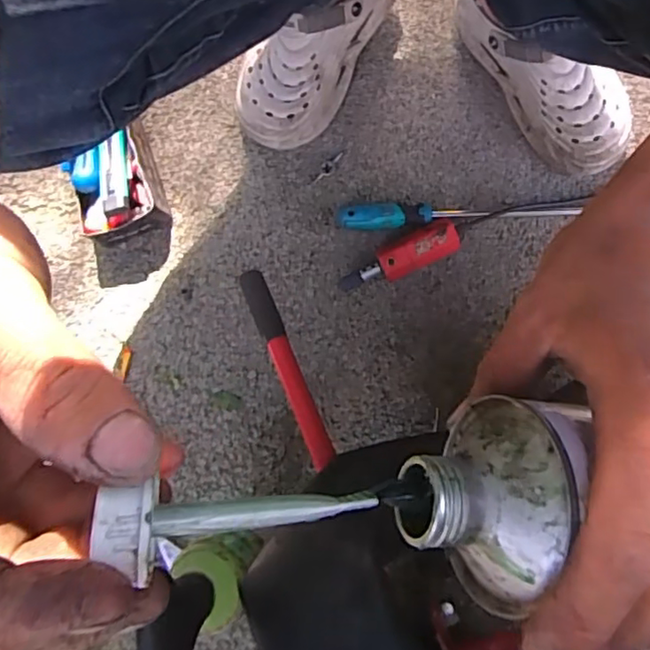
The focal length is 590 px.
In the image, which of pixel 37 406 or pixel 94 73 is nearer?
pixel 37 406

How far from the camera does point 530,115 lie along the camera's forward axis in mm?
614

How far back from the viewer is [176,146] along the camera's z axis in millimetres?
719

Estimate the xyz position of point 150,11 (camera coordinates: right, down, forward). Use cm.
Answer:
(-11.1, -20.5, 37.6)

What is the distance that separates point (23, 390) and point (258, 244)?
53.5 centimetres

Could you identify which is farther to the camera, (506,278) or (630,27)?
(506,278)

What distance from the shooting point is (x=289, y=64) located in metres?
0.643

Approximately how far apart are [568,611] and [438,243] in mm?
475

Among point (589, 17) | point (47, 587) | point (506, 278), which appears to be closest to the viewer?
point (47, 587)

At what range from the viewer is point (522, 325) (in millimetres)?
214

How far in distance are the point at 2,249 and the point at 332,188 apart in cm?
53.8

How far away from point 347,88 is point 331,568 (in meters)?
0.528

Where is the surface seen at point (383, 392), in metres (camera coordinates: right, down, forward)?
(0.067, 0.066, 0.632)

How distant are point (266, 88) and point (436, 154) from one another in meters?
0.209

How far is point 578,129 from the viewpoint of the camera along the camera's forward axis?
1.918 ft

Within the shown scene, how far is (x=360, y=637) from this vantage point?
14.10 inches

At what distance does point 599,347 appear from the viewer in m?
0.175

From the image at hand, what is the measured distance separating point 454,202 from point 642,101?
266mm

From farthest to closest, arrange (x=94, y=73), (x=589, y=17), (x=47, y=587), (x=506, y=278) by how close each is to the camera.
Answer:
(x=506, y=278)
(x=589, y=17)
(x=94, y=73)
(x=47, y=587)

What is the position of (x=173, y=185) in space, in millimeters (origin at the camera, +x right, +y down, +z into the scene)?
(-173, -170, 710)

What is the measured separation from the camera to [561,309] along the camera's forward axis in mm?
195

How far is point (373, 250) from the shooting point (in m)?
0.663
